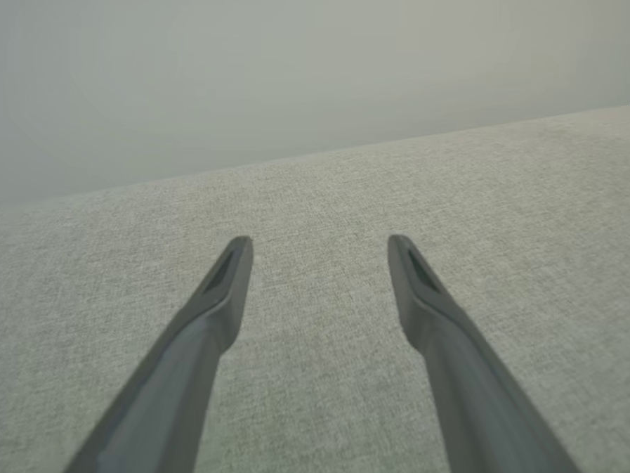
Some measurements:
Input: What is the depth value of the plain pale wall at [277, 74]? Reply in plain English.
Output: Looking through the camera, the plain pale wall at [277, 74] is about 44.6 centimetres away.
Input: Can you tell how far the point at [369, 62] is from the camera? Reply in plain English.
Output: In this image, the depth of the point at [369, 62] is roughly 46.3 centimetres.
Input: What is the distance between the camera and the point at [554, 21]? Reply in plain English.
Output: The point at [554, 21] is at a depth of 48.4 centimetres.
